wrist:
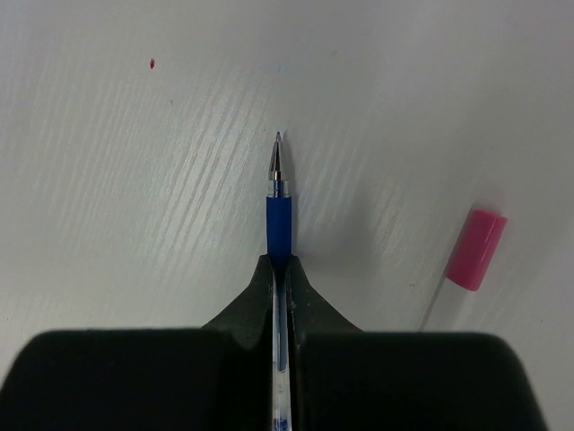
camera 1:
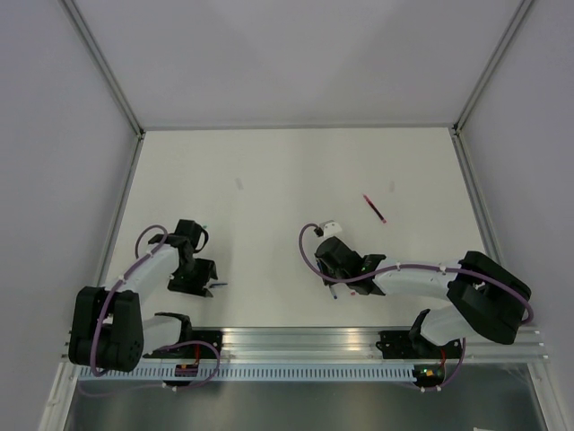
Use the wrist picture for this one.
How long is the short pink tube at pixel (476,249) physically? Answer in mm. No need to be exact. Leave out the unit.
31
